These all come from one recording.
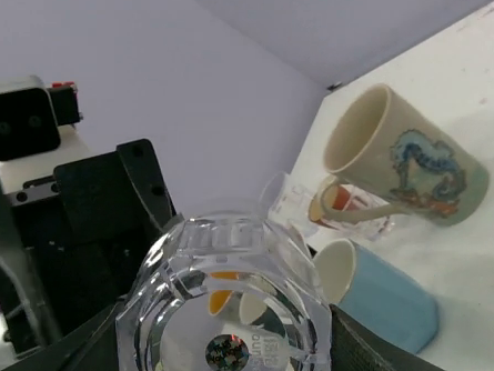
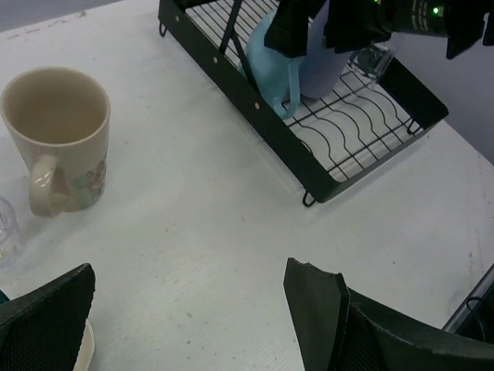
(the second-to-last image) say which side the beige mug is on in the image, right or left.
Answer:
right
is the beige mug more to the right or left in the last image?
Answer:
left
